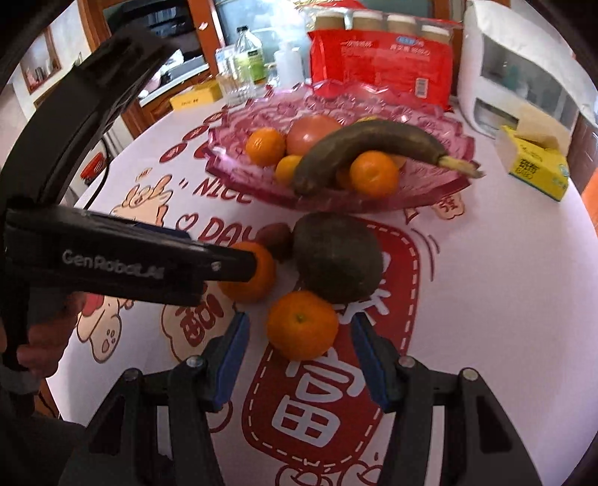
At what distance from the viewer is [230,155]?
7.91 inches

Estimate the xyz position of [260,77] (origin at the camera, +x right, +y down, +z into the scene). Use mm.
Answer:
(-105, -479, 461)

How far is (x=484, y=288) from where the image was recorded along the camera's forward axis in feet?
0.50

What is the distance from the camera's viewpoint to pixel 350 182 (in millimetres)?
176

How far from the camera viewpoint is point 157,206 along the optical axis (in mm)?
264

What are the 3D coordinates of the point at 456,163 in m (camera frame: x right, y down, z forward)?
(0.116, -0.069, 0.129)

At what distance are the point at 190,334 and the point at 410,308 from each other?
177 millimetres

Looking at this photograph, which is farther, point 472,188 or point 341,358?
point 472,188

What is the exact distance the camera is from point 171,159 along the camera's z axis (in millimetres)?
332

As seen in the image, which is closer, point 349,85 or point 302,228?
point 302,228

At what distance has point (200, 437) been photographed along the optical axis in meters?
0.04

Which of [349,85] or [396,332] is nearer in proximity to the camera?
[396,332]

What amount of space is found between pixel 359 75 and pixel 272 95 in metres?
0.20

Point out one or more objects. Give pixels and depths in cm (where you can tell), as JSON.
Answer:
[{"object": "dark banana", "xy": [358, 144], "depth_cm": 15.9}, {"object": "dark avocado", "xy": [336, 257], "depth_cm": 13.4}, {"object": "white appliance", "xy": [523, 75]}, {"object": "pink plastic tray", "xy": [444, 123], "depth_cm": 18.9}, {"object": "small brownish fruit", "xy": [274, 239], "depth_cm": 17.3}, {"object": "red package", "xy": [381, 60]}]

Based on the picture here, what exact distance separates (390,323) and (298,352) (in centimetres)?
7.2

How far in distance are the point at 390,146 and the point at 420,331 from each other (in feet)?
0.47

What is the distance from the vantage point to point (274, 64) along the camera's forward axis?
423 millimetres

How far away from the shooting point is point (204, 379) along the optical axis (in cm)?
7.1
